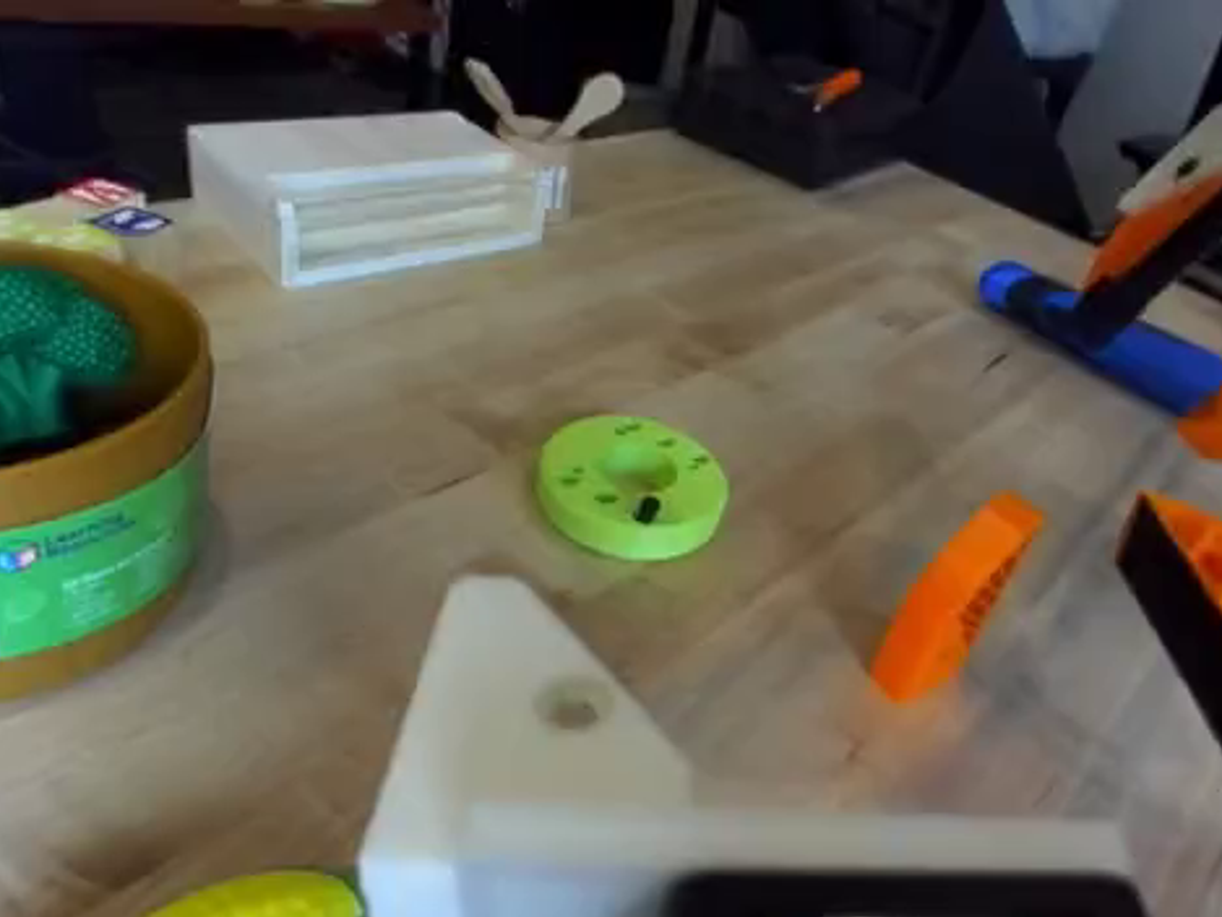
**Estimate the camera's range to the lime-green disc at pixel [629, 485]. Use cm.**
Looks like 46.3 cm.

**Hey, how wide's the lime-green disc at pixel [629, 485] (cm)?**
Roughly 9.1 cm.

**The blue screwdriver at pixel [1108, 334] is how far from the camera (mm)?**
Close to 405 mm.

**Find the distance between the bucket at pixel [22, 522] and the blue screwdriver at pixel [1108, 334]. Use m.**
About 0.398 m, straight-line.

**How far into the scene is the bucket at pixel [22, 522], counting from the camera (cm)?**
26.5 cm from the camera.

